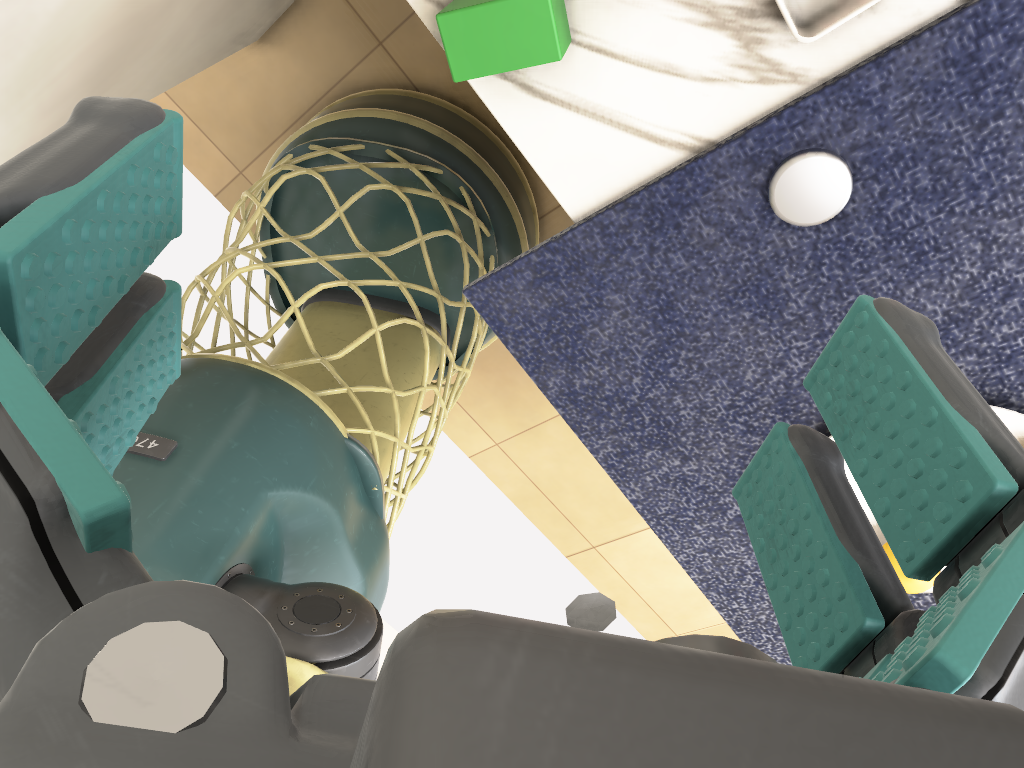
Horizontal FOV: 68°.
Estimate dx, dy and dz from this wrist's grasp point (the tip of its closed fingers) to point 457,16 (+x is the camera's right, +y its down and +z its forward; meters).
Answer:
(-0.031, -0.207, 0.306)

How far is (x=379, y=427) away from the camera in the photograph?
4.063 feet

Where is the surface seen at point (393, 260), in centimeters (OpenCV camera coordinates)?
(-22.7, -23.6, 143.9)

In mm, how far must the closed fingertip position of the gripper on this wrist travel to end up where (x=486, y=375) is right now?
1717

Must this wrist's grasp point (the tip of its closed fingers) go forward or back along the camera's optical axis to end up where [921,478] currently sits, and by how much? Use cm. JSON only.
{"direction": "back", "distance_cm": 2.9}

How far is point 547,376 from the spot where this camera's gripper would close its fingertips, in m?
0.500

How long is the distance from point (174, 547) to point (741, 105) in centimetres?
61.4

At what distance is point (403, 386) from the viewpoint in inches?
52.33

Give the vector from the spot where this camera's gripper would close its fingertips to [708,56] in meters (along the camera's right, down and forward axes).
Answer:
(0.124, -0.195, 0.333)

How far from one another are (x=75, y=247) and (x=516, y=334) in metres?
0.529

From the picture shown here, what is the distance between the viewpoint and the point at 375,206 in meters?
1.376

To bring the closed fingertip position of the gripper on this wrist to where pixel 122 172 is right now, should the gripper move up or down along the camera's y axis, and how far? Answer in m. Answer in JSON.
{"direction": "up", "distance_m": 0.018}

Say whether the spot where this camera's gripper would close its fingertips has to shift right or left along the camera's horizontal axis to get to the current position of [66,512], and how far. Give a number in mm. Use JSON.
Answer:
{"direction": "left", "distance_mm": 33}

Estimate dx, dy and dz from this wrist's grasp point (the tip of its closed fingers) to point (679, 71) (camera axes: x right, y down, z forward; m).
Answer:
(0.108, -0.189, 0.342)

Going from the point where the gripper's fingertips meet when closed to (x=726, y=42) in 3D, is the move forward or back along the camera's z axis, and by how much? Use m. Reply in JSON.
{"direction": "forward", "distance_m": 0.327}

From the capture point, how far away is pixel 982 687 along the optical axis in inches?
2.69

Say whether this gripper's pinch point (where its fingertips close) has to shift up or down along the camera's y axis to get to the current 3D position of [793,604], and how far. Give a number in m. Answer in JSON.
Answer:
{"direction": "down", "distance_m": 0.047}

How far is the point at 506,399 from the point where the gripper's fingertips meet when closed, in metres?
1.751

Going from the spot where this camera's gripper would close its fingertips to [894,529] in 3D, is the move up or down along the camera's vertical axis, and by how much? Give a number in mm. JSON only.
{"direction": "down", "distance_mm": 30}

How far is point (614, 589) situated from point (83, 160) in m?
2.287
